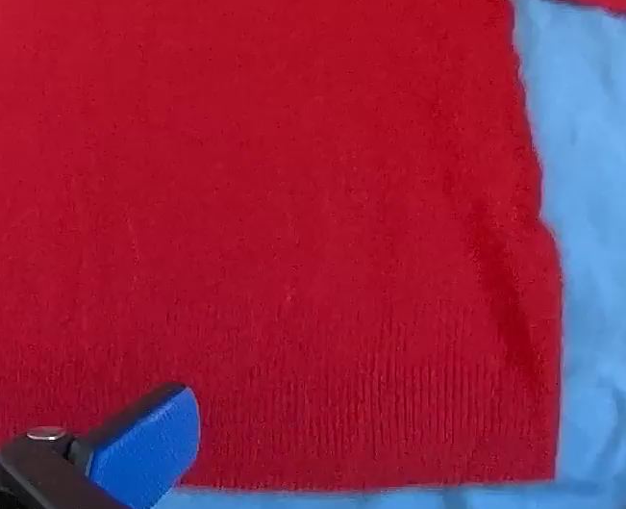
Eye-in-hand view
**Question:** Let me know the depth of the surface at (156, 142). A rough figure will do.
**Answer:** 42 cm

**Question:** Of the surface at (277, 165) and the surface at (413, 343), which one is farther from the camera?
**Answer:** the surface at (277, 165)

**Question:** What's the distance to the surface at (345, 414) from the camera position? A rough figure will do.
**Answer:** 31 cm

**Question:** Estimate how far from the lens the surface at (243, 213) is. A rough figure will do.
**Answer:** 38 cm

